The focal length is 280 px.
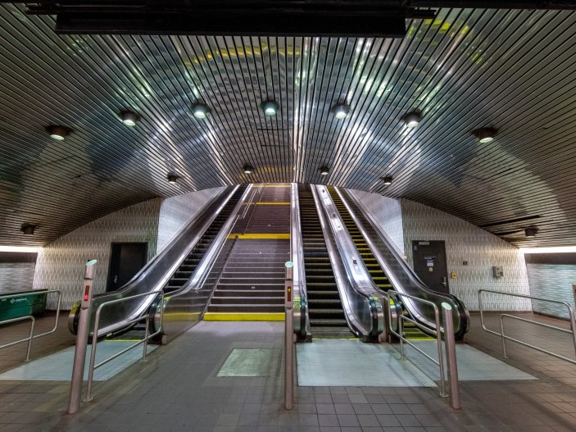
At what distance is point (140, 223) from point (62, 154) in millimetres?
3820

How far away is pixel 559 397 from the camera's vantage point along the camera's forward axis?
9.72ft

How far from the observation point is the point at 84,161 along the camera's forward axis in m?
4.89

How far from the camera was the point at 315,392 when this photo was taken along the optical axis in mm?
2910

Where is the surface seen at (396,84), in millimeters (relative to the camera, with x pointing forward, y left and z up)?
(3406, -1296, 1571)

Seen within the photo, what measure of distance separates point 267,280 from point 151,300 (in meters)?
2.75

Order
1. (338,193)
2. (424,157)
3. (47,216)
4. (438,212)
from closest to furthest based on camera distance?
(424,157), (47,216), (438,212), (338,193)

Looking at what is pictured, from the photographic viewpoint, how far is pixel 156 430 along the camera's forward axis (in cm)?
225

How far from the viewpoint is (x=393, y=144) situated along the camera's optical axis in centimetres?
504

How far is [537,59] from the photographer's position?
2673 mm

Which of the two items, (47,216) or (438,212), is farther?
(438,212)

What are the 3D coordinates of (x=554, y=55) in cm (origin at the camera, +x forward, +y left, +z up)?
(260, -240, 145)

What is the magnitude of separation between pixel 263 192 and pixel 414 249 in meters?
9.55

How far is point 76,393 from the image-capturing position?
101 inches

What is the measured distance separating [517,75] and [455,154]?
81.6 inches

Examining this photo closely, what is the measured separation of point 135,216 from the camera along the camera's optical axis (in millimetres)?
8089

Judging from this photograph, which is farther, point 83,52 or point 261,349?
point 261,349

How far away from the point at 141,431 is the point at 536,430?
3180 millimetres

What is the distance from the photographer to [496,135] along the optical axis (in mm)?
4081

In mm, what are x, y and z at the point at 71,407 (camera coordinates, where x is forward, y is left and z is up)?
(2508, 1939, -1718)

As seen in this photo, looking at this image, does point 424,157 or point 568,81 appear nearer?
point 568,81

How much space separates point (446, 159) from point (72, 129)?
6.02 meters

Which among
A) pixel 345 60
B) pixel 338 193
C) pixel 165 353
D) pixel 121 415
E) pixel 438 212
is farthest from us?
pixel 338 193
